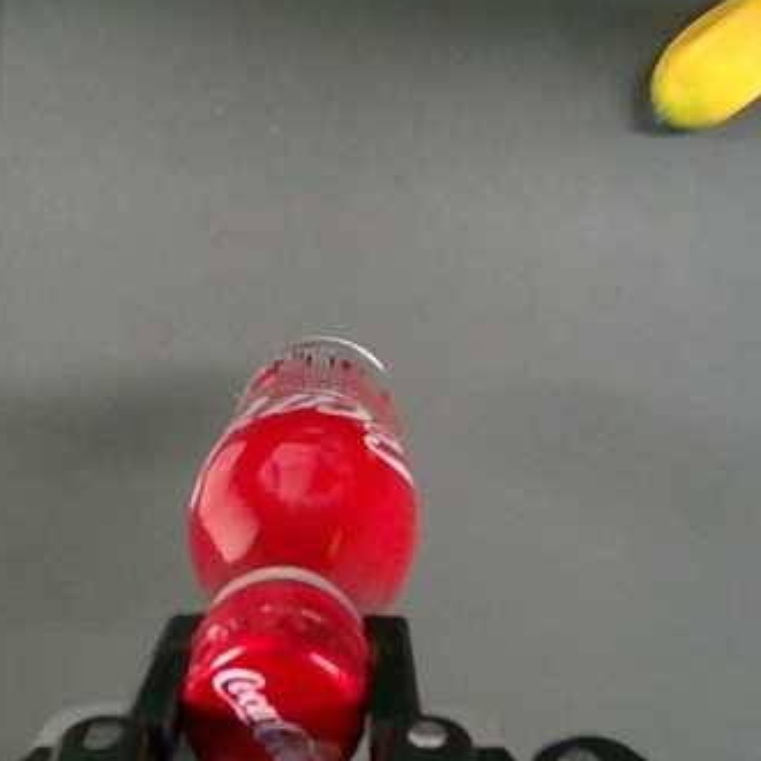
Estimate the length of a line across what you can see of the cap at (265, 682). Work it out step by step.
Real size ≈ 2.5 cm
Endpoints: (185, 682), (365, 682)
Size in pixels = 365 - 185 = 180 px
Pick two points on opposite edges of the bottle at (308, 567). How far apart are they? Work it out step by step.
Real size ≈ 4.3 cm
Endpoints: (195, 564), (407, 570)
Size in pixels = sqrt((407 - 195)^2 + (570 - 564)^2) = 212 px
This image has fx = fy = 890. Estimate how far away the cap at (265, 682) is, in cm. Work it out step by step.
Distance = focal length * real size / size in pixels = 890 * 2.5 / 180 = 12.4 cm
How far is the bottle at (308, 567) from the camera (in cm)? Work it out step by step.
Distance = focal length * real size / size in pixels = 890 * 4.3 / 212 = 18.1 cm
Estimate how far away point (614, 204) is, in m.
0.48
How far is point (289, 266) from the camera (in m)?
0.48
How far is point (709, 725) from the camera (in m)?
0.53
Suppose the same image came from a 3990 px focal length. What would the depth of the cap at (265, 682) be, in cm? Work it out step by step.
Distance = focal length * real size / size in pixels = 3990 * 2.5 / 180 = 55.4 cm
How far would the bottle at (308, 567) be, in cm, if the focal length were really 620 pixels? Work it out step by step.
Distance = focal length * real size / size in pixels = 620 * 4.3 / 212 = 12.6 cm
